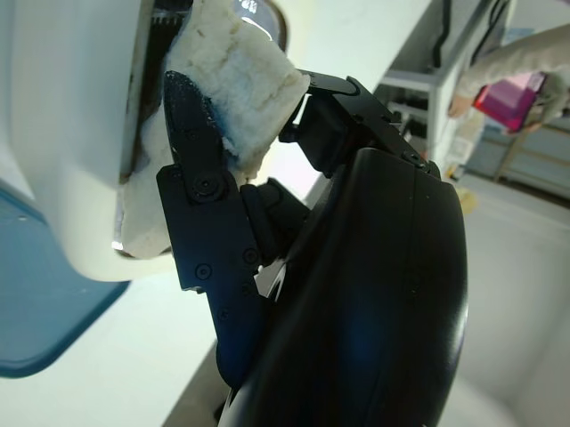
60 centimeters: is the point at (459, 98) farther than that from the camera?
Yes.

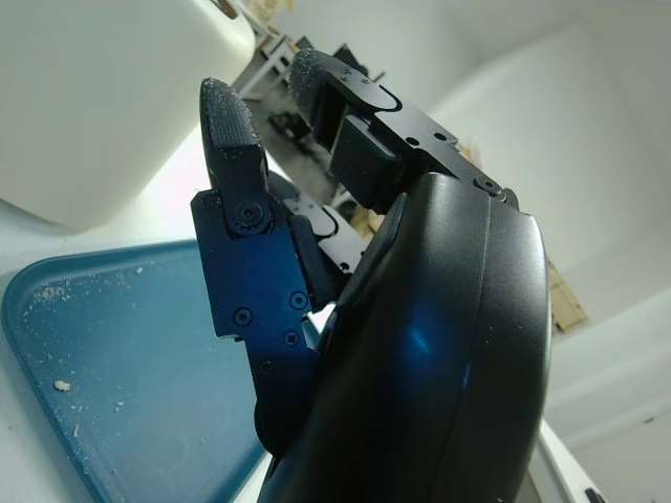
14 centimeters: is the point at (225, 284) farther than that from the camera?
No.

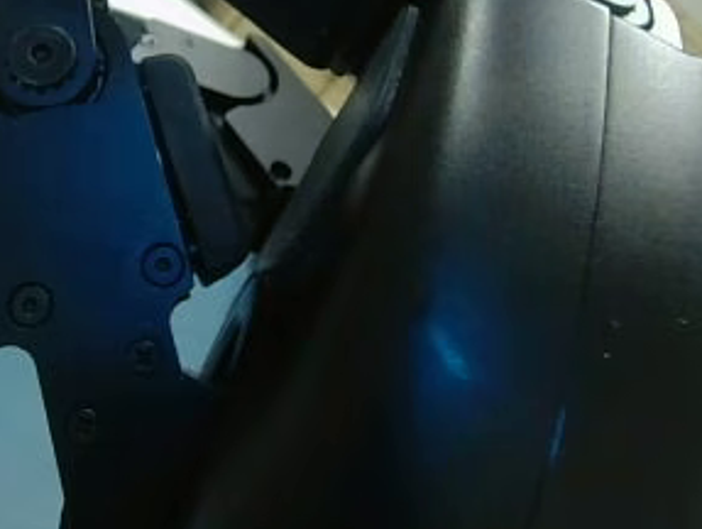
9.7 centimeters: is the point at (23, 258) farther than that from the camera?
No.

